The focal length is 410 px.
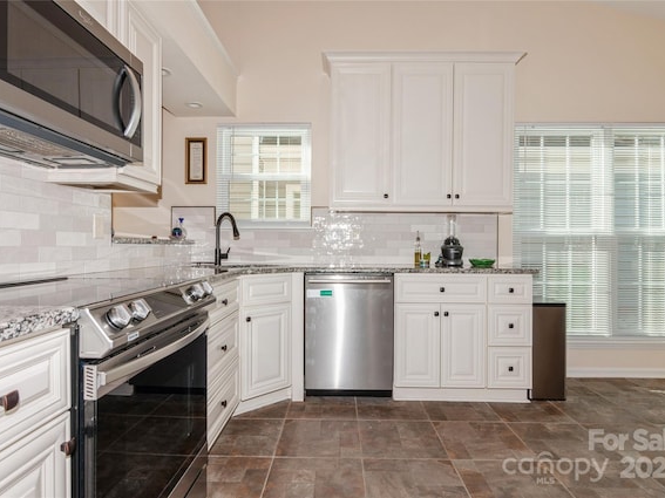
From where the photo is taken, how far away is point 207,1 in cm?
354

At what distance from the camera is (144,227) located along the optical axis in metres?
3.50

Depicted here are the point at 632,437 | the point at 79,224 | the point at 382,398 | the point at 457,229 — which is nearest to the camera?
the point at 79,224

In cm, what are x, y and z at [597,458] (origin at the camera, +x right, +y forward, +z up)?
(136, 212, -108)

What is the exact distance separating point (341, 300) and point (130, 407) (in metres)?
1.80

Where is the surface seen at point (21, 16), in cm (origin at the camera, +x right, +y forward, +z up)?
(-78, 104, 58)

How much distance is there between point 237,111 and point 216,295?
201 centimetres

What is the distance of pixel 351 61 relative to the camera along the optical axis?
313 centimetres

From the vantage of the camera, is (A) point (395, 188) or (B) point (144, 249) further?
(A) point (395, 188)

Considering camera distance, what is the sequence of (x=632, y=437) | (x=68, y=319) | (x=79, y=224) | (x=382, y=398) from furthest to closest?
(x=382, y=398) > (x=632, y=437) > (x=79, y=224) > (x=68, y=319)

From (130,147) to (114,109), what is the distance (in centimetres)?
14

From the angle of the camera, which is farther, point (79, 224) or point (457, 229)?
point (457, 229)

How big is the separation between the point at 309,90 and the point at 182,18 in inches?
54.3

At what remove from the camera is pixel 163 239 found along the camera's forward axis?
2.83 m

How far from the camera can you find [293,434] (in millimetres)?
2370

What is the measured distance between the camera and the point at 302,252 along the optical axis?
3.52 meters

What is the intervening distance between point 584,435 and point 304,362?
5.73 feet

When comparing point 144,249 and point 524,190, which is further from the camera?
point 524,190

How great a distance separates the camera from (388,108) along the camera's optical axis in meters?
3.14

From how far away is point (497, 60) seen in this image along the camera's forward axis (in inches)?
122

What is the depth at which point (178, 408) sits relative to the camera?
1502mm

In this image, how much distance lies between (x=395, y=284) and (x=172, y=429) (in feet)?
5.85

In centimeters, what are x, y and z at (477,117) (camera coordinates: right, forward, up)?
(110, 313, 99)
